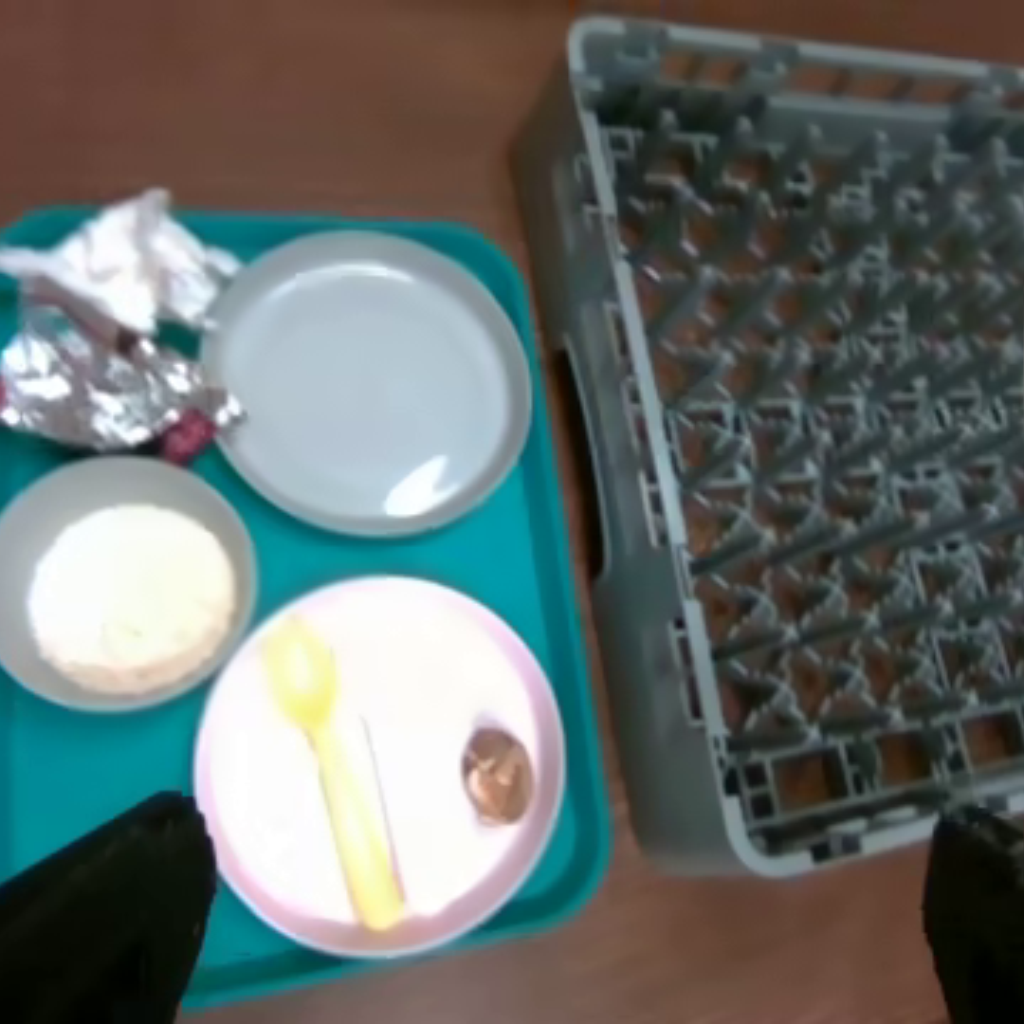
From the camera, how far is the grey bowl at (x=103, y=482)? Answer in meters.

0.452 m.

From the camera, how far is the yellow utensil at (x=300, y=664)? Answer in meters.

0.476 m.

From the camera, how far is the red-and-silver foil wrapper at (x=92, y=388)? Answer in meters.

0.459 m.

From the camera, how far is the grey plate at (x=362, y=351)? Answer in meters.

0.547 m.

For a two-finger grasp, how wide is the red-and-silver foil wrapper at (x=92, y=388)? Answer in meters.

0.060 m.

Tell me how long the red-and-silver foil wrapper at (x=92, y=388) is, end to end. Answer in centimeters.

11.6 cm.

